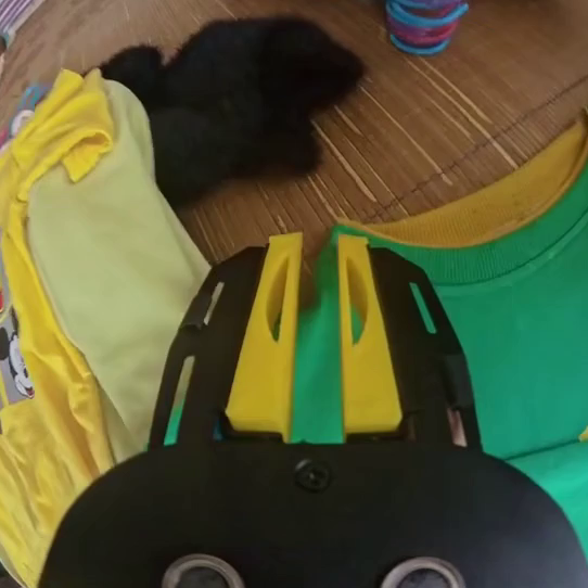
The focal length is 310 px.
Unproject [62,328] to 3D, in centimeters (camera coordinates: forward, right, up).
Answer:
(20.5, -18.1, -3.5)

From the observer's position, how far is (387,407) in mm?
68

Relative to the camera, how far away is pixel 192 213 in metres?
0.26

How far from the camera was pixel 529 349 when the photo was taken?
0.16m

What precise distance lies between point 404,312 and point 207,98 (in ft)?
0.72

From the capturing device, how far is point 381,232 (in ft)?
0.67

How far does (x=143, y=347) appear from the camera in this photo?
186 millimetres

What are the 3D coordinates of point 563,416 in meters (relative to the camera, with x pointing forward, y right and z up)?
(0.145, 0.171, -0.091)

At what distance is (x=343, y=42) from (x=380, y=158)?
14.9 centimetres

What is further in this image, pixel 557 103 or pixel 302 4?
pixel 302 4

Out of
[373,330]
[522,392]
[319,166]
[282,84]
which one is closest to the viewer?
[373,330]

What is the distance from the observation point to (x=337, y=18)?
241mm

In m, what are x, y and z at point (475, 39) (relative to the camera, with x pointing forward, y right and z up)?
(0.197, 0.180, 0.247)

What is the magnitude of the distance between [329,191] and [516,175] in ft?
0.49

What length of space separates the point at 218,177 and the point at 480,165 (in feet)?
0.68

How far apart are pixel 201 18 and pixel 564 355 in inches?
21.68

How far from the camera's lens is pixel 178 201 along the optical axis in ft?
0.79

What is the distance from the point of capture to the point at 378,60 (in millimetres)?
223

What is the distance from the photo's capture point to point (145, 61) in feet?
0.82

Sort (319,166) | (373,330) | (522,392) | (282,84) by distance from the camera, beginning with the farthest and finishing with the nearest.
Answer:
(319,166)
(282,84)
(522,392)
(373,330)

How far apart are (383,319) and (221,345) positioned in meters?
0.05

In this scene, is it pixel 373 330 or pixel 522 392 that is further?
pixel 522 392
